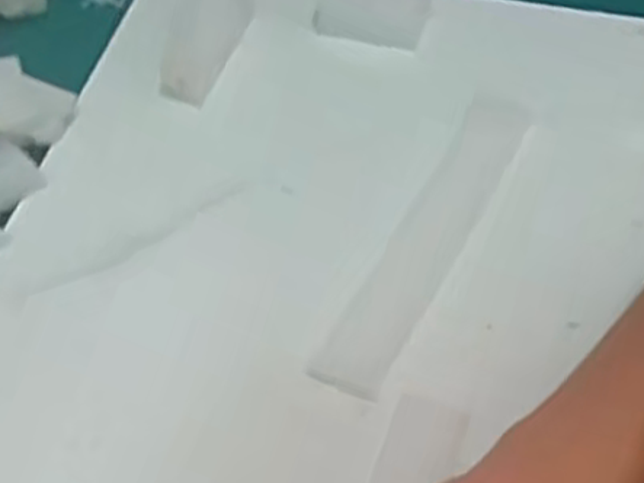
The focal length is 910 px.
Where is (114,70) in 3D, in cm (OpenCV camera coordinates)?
(-10.5, -8.6, 49.8)

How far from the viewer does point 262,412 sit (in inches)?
15.07

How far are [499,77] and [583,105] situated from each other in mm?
47

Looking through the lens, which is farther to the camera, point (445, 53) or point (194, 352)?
point (445, 53)

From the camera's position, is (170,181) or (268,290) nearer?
(268,290)

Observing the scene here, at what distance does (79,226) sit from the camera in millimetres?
452

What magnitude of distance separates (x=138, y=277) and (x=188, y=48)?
0.138 meters

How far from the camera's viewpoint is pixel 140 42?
50.6cm

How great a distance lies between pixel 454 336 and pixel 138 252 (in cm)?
15.6

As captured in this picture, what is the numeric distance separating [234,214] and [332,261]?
5.5 cm

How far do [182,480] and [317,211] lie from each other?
142mm

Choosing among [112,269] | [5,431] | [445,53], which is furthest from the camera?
[445,53]

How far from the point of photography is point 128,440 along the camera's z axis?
0.381 meters

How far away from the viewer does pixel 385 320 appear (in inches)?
15.67

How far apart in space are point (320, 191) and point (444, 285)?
0.082m

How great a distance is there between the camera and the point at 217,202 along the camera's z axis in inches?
17.85

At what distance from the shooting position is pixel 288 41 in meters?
0.503

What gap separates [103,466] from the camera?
0.376m

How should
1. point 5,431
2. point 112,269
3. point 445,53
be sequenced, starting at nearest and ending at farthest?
point 5,431 < point 112,269 < point 445,53

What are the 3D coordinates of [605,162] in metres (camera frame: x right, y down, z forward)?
(0.140, -0.039, 0.442)

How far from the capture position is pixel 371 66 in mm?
494

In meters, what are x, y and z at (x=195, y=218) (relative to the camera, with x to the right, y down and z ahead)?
(-0.059, -0.010, 0.448)
